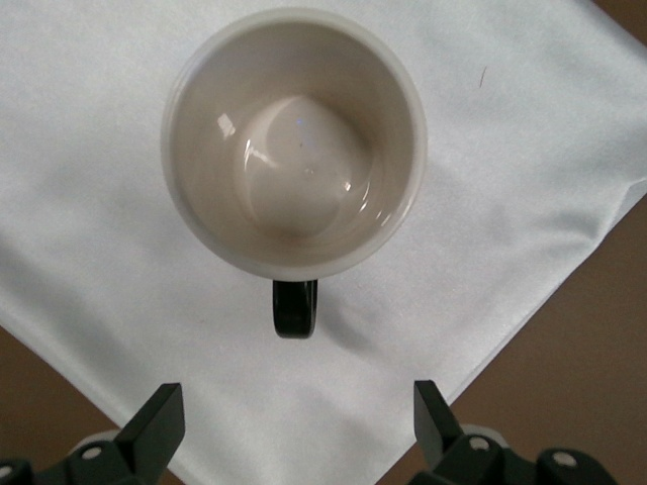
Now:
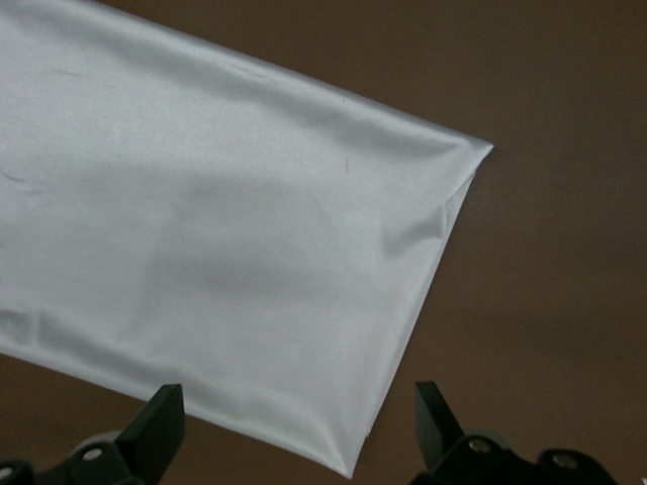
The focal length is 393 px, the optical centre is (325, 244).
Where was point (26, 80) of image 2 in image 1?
out of view
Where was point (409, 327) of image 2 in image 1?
[474, 370]
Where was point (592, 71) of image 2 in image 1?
out of view
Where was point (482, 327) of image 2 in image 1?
[582, 413]
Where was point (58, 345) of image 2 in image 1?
out of view
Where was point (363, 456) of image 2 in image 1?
out of view
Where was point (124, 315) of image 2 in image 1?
[28, 171]
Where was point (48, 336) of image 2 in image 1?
out of view
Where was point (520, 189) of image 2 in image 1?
out of view
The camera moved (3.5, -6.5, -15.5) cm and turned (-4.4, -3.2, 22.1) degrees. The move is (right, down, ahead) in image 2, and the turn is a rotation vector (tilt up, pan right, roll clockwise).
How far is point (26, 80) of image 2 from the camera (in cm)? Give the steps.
In image 1: out of view, so can't triangulate
Estimated depth ~ 35.8 cm
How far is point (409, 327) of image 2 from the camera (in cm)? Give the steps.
In image 1: (474, 370)
Lens distortion: small
With the camera's turn undone = (474, 370) rotated by (4.4, 3.2, -22.1) degrees = (528, 271)
Parallax in x = 528 - 409 = 119 px
Pixels from centre = 528 - 325 = 203 px
Depth = (focal length * move right - pixels from centre * move ahead) / parallax = (393 * 3.5 - 203 * (-15.5)) / 119 = (1375.5 - (-3146.5)) / 119 = 4522 / 119 = 38.0 cm
